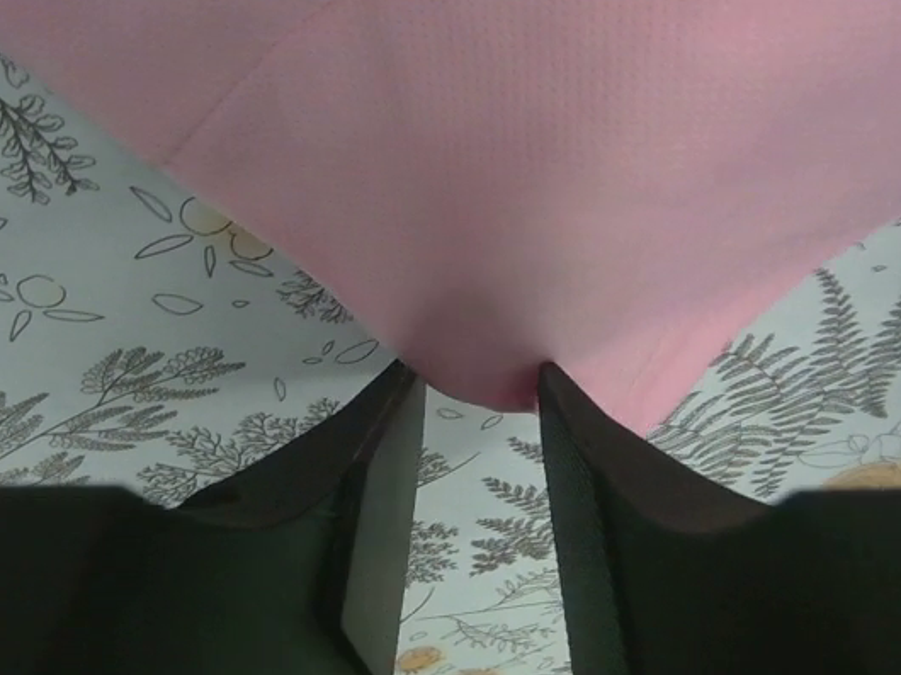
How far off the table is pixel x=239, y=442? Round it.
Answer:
0 centimeters.
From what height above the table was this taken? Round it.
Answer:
11 centimeters.
